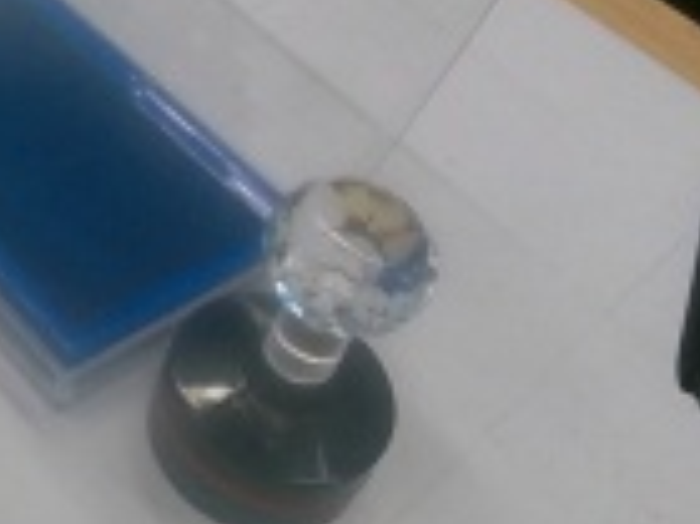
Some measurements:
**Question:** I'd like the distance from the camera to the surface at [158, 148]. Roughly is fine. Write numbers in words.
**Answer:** two hundred ninety-five millimetres

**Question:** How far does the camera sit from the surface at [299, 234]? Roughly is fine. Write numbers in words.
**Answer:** two hundred eight millimetres

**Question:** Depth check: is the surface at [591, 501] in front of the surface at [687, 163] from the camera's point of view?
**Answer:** yes

